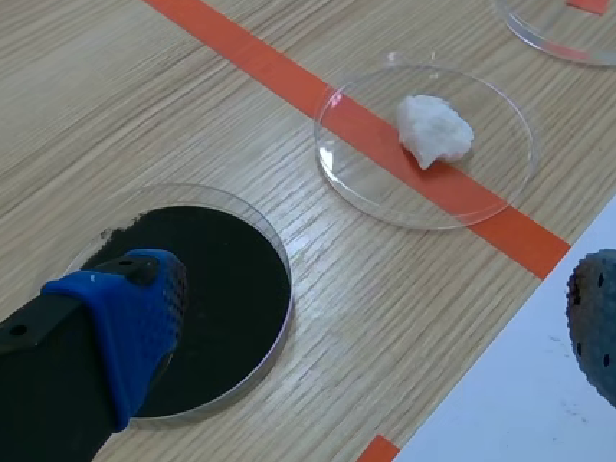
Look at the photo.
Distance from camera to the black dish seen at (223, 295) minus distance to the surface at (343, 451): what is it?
Approximately 26 millimeters
